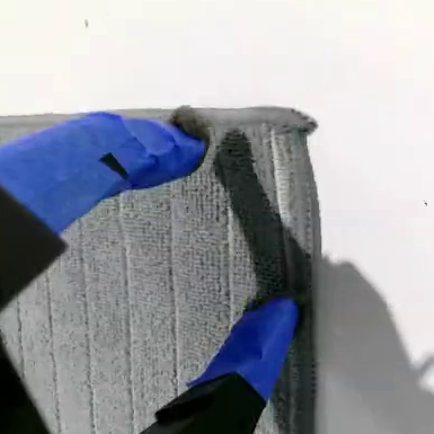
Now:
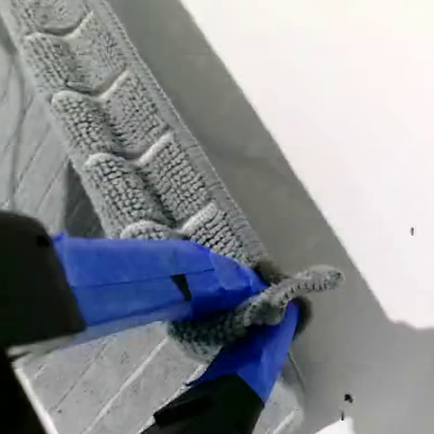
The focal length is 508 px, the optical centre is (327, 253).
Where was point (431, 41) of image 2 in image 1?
out of view
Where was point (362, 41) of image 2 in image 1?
out of view
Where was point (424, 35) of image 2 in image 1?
out of view
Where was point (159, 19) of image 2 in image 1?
out of view
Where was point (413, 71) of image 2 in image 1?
out of view
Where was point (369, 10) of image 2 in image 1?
out of view
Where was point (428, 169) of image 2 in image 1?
out of view
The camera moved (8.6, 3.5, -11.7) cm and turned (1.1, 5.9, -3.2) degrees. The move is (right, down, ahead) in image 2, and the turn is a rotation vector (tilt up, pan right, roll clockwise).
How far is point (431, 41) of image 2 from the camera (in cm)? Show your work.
Match in image 1: out of view, so can't triangulate
Estimated depth: about 17.4 cm
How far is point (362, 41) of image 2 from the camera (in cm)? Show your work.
Match in image 1: out of view, so can't triangulate
Estimated depth: about 18.4 cm
